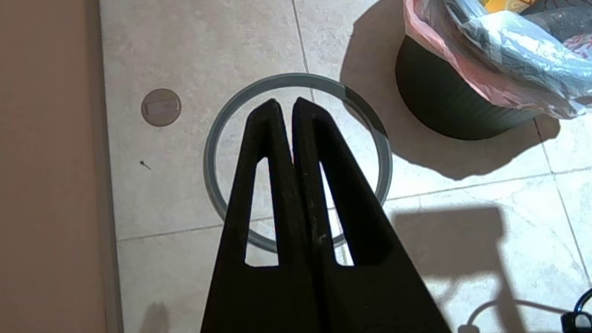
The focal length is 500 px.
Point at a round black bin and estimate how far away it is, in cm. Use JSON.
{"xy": [445, 103], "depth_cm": 62.6}
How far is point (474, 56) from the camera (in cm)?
44.1
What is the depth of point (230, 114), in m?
0.714
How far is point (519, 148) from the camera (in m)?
0.685
